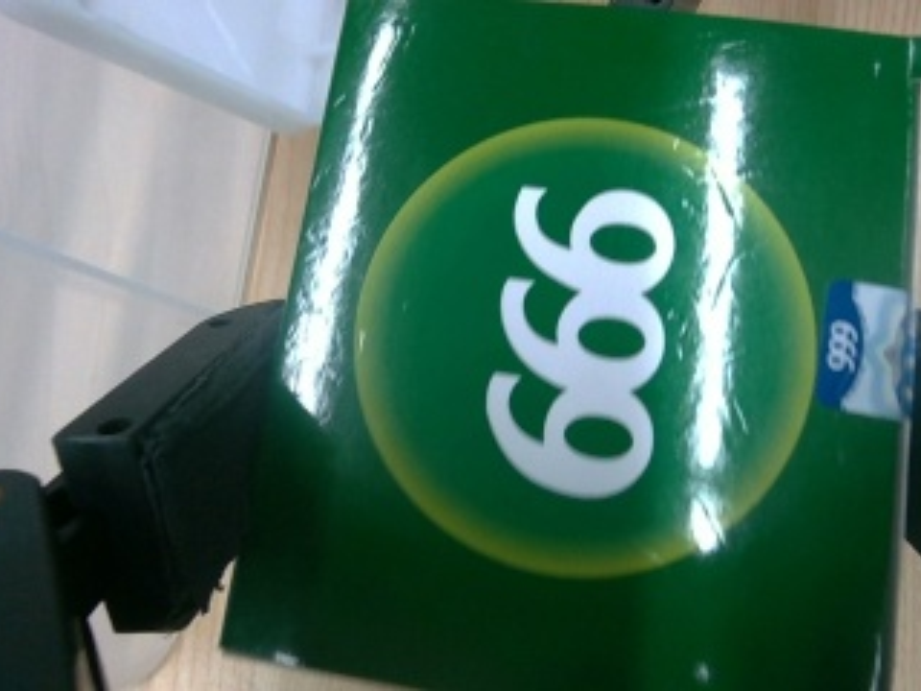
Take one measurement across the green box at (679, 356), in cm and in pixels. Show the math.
Real size ≈ 6.9 cm
Edge pixels: (286, 333), (906, 370)
Apparent size = √((906 - 286)² + (370 - 333)²) = 621 px
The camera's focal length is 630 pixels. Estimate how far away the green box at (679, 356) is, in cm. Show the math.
Depth = focal length × real size / apparent size = 630 × 6.9 / 621 = 7.0 cm
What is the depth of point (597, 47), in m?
0.072
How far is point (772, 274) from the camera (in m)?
0.068
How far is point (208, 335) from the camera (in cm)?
7.6
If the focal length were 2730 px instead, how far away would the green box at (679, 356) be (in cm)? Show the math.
Depth = focal length × real size / apparent size = 2730 × 6.9 / 621 = 30.3 cm
